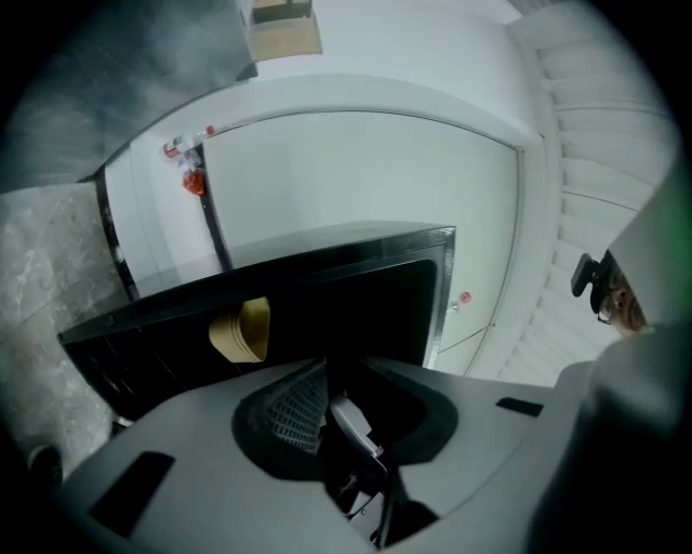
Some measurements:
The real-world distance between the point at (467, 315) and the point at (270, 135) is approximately 171 cm.
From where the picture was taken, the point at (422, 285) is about 20 cm away.
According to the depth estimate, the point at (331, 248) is 15 cm from the camera.
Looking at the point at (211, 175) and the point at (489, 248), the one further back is the point at (489, 248).
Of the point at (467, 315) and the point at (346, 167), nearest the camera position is the point at (346, 167).
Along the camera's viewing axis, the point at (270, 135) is 48 cm out.
